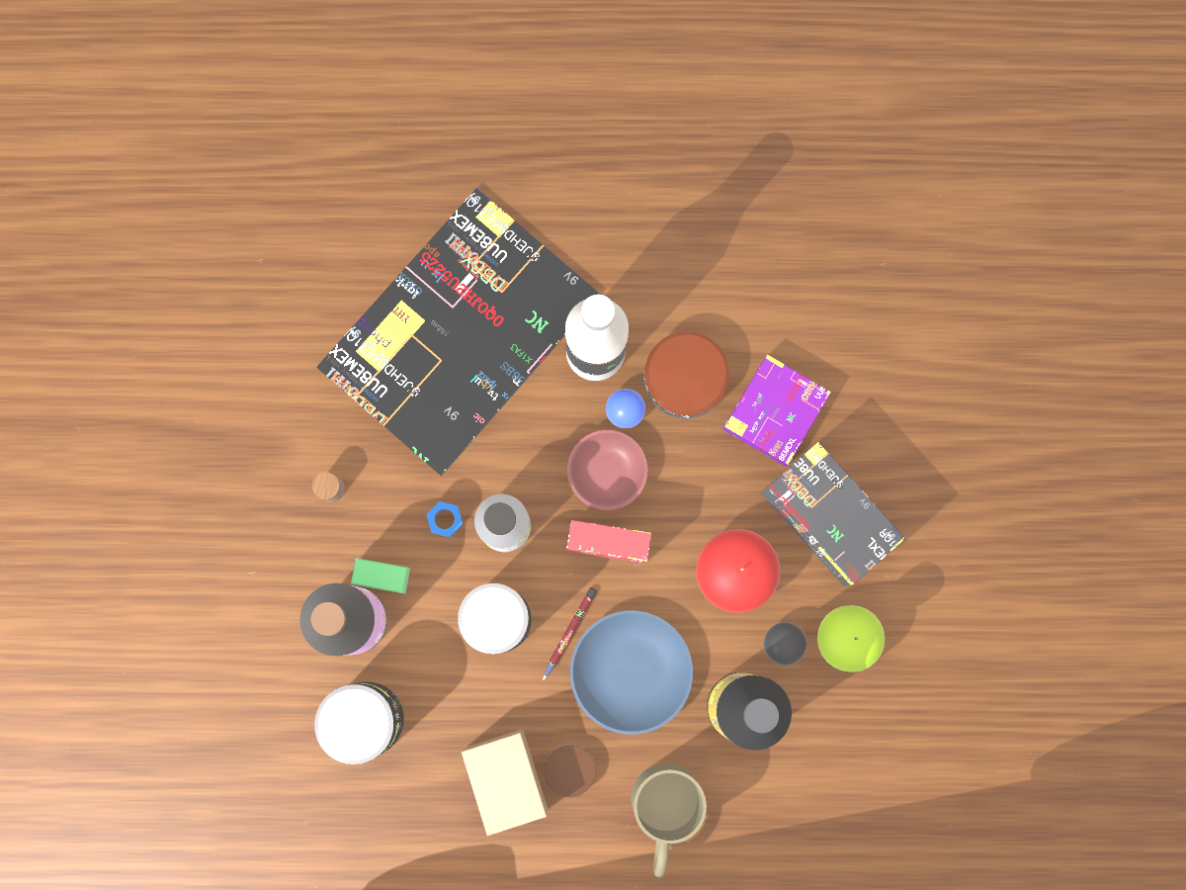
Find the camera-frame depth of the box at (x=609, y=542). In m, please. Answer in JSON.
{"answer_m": 1.74}
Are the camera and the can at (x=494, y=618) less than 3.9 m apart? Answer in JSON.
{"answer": true}
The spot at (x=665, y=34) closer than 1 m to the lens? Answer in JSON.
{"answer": false}
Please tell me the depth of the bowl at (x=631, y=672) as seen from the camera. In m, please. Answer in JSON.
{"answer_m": 1.79}
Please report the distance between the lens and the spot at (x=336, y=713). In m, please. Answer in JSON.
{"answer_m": 1.68}
